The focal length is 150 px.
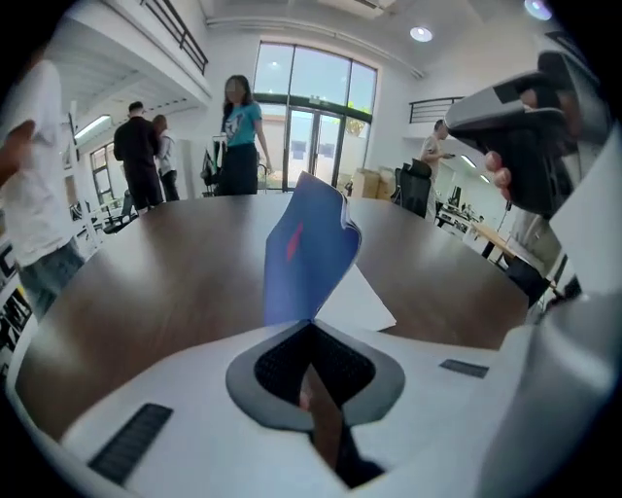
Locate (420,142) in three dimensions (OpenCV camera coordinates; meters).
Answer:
(3.820, -3.711, 3.675)

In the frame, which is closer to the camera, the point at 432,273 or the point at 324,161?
the point at 432,273

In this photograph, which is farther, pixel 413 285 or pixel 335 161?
pixel 335 161

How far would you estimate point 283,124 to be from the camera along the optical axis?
3.14 m

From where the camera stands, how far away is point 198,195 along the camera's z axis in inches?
127.57

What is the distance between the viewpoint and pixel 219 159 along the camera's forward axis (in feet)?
8.83

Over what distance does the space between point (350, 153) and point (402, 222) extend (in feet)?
15.21

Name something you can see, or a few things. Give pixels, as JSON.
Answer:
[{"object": "blue cover", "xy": [306, 256]}, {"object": "white page", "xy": [360, 303]}]

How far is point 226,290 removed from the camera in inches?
7.75

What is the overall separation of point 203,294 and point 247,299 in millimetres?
69

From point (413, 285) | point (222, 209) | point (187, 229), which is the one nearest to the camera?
point (413, 285)

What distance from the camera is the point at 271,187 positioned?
13.335 feet

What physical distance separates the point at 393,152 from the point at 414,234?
5328 mm

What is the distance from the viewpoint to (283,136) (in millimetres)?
3341

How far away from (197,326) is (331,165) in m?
4.89

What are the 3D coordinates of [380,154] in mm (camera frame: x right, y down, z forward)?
(2257, -3053, 3932)

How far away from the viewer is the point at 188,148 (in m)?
2.50

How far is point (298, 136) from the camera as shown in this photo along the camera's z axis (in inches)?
136.33
